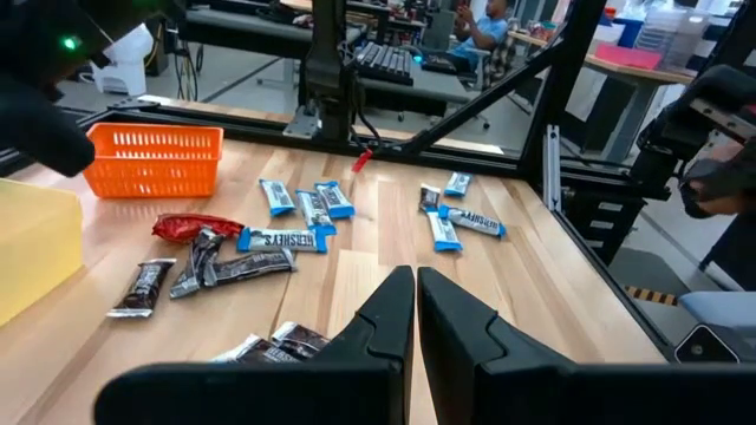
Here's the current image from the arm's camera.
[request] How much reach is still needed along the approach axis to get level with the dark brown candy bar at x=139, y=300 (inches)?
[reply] 6.7 inches
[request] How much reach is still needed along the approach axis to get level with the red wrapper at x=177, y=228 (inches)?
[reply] 10.3 inches
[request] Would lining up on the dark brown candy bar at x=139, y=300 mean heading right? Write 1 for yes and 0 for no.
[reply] 0
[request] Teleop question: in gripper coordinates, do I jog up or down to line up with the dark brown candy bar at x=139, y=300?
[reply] down
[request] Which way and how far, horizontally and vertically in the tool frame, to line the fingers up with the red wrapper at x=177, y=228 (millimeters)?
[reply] 218 millimeters left, 88 millimeters down
